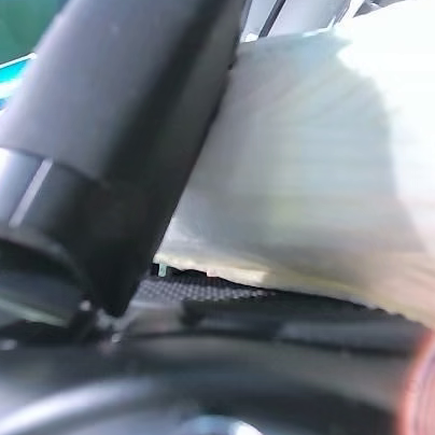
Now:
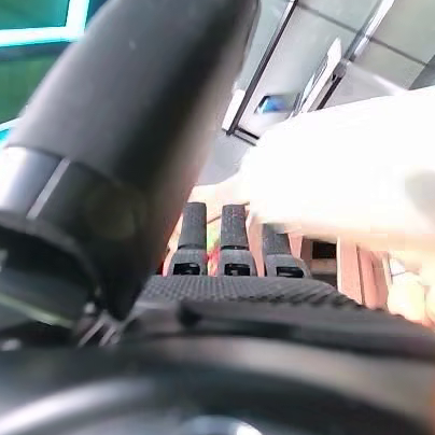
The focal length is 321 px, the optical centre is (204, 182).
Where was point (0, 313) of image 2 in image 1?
on the gripper
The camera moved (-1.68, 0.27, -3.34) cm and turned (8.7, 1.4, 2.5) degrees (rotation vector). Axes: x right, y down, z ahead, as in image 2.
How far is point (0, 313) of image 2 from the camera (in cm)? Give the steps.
Same point in image 1: it moves with the camera, so can't triangulate
Depth ≈ 5.0 cm
